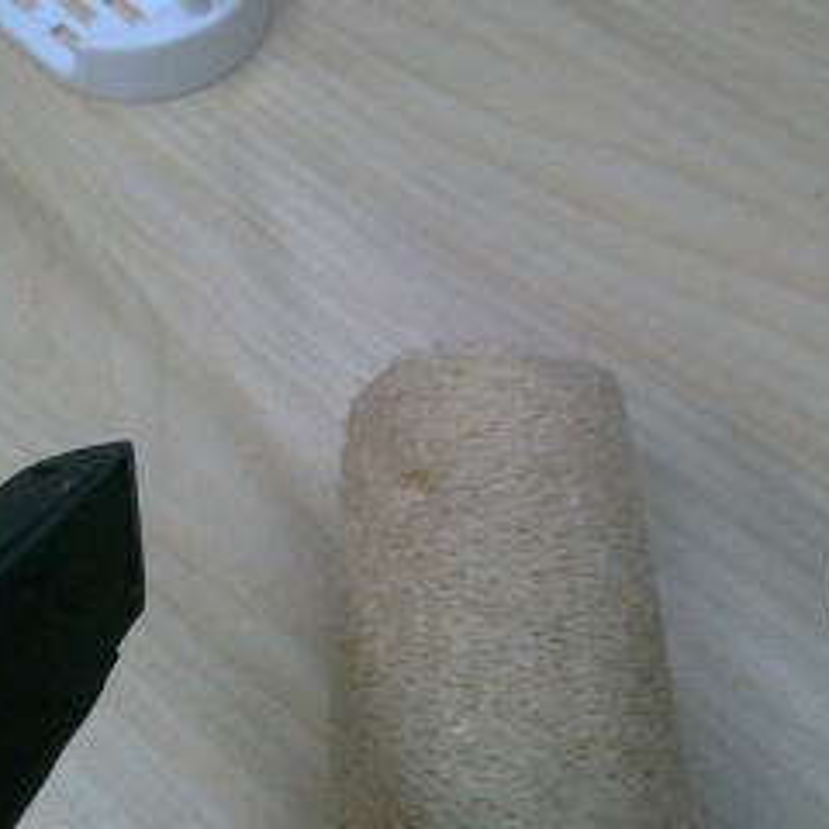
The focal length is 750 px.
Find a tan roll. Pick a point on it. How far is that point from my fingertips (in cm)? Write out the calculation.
Where the fingertips would meet: at (472, 471), depth ~ 11.2 cm
Tan roll: at (502, 720), depth ~ 8.7 cm
Forward = object depth - fingertip depth = 8.7 - 11.2 = -2.5 cm
Right of the fingertips ~ 0.2 cm
Down from the fingertips ~ 2.7 cm
Distance = sqrt(forward**2 + right**2 + down**2) = sqrt((-2.5)**2 + 0.2**2 + 2.7**2) = 3.7 cm
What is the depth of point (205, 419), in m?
0.157
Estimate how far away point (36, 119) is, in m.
0.195
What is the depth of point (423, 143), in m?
0.192
